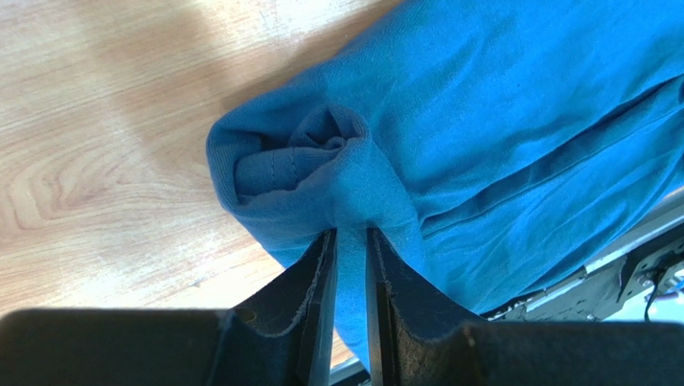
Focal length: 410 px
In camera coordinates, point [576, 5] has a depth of 5.6 inches.
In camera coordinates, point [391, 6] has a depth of 5.0 inches.
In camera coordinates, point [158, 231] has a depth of 5.7 inches.
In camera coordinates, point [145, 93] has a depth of 4.5 inches.
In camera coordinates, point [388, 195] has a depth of 5.6 inches.
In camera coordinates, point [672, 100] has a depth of 7.5 inches.
